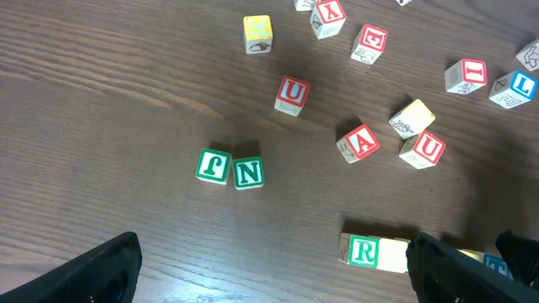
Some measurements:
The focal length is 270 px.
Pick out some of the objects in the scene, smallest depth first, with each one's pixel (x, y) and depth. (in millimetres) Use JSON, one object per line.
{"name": "plain wooden block", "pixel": [354, 250], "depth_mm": 268}
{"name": "plain wooden block", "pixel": [392, 257], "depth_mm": 269}
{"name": "plain wooden block", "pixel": [213, 165], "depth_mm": 272}
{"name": "green letter block", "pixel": [248, 172], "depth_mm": 274}
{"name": "plain wooden block", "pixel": [359, 143], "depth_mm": 290}
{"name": "plain wooden block", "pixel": [292, 94], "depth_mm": 295}
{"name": "plain wooden block", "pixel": [424, 150], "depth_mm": 295}
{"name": "plain wooden block", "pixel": [416, 117], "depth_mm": 303}
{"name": "plain wooden block", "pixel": [258, 34], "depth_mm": 306}
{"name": "yellow letter block", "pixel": [259, 27], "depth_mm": 307}
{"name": "plain wooden block", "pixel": [370, 41], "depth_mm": 316}
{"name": "plain wooden block", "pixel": [328, 18], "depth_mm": 317}
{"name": "plain wooden block", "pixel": [466, 76], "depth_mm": 318}
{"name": "plain wooden block", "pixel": [515, 88], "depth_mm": 321}

